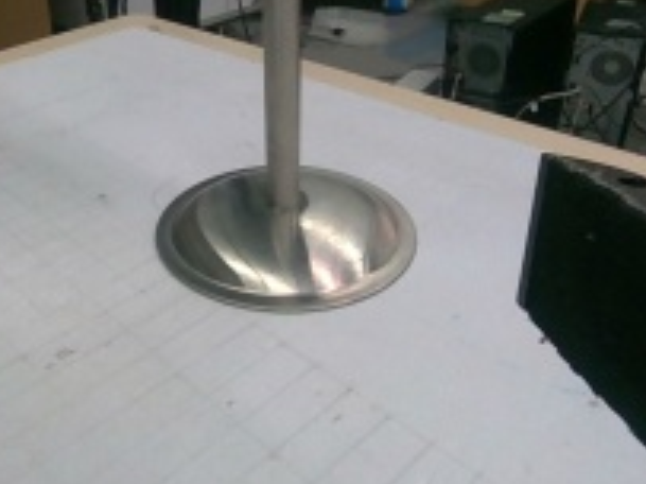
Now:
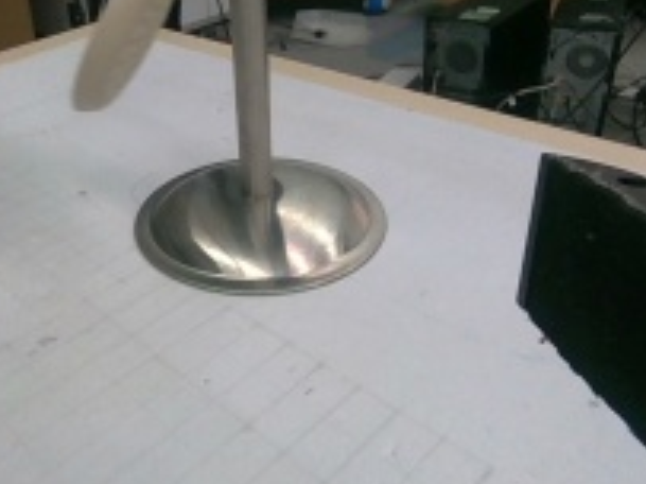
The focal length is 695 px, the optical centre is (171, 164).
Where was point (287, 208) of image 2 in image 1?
[314, 221]
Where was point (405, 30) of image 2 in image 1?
[425, 30]
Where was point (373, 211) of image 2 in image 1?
[403, 226]
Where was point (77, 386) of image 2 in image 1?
[96, 403]
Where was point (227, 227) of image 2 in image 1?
[251, 239]
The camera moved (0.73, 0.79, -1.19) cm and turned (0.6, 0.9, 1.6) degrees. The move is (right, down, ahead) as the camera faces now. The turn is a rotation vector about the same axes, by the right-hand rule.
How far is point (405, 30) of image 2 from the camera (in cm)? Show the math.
In image 1: (425, 30)
Lens distortion: small
With the camera's turn undone = (425, 30) rotated by (-0.6, -0.9, -1.6) degrees = (409, 31)
Shift in x = 409 - 405 = 4 px, too small to triangulate
Depth by eye ≈ 277.3 cm
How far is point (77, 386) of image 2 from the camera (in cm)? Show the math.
In image 1: (96, 403)
Lens distortion: small
With the camera's turn undone = (96, 403) rotated by (-0.6, -0.9, -1.6) degrees = (91, 414)
Shift in y = 414 - 386 = 28 px
Pixels from centre = 414 - 164 = 250 px
Depth = (focal length * move down - pixels from centre * move ahead) / shift = (695 * 0.79 - 250 * (-1.19)) / 28 = (549.05 - (-297.5)) / 28 = 846.55 / 28 = 30.2 cm
